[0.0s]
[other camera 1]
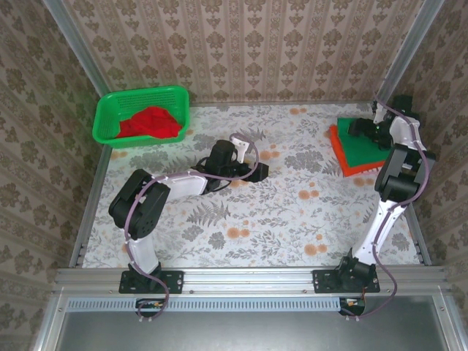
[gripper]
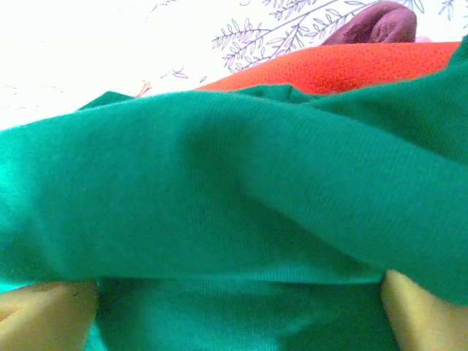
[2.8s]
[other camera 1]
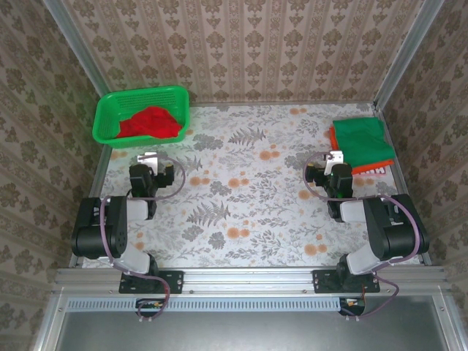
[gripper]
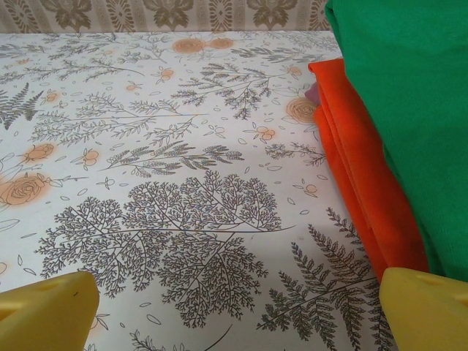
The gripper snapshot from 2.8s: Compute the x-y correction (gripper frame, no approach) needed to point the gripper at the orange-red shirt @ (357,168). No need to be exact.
The offset is 7 centimetres right and 1 centimetre up.
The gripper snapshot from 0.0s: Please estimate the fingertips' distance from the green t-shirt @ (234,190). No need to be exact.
4 centimetres.
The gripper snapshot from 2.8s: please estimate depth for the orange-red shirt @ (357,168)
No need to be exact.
16 centimetres from the camera.
